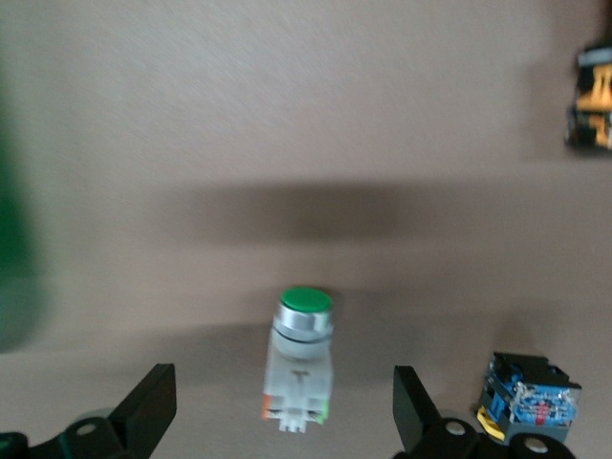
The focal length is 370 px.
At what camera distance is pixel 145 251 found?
0.180 m

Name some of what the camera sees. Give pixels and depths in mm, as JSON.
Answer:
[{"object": "green button", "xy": [300, 369], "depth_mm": 173}]

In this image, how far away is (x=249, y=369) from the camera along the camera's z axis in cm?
20.3

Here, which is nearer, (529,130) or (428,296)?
(529,130)

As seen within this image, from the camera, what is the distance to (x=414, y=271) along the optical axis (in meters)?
0.190

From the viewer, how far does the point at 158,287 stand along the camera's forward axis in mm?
186

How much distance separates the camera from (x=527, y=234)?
0.187 metres

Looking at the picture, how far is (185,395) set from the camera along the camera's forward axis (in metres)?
0.206

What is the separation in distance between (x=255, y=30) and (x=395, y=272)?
0.129 metres

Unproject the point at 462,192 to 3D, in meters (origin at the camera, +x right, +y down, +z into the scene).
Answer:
(0.074, -0.020, 0.179)

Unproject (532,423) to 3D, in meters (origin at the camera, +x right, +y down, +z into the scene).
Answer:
(0.111, 0.095, 0.183)

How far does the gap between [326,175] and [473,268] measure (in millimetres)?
91

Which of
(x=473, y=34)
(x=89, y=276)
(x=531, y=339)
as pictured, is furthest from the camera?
(x=531, y=339)

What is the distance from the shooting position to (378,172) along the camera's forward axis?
0.571 feet

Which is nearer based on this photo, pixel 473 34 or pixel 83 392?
pixel 473 34

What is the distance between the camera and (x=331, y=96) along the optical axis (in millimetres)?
162

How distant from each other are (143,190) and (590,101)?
20.1cm

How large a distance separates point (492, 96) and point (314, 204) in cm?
9.4
